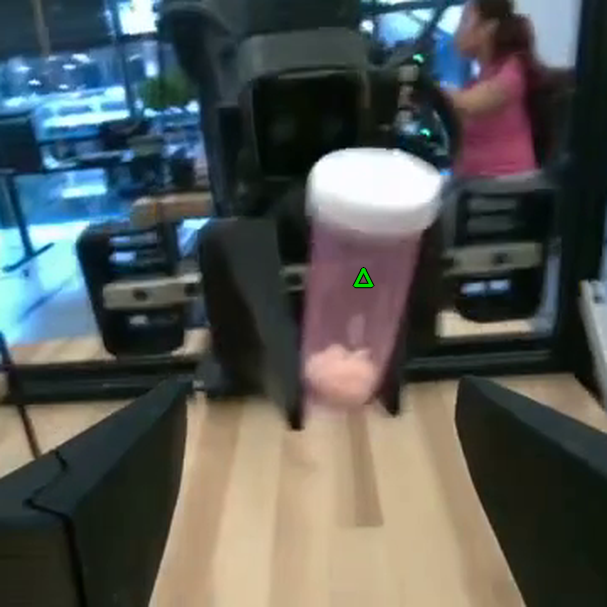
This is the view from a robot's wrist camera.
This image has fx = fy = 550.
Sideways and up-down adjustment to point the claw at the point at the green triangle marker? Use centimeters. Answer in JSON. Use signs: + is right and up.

{"right_cm": 1.0, "up_cm": 2.2}

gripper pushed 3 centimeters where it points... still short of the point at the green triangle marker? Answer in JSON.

{"result": false}

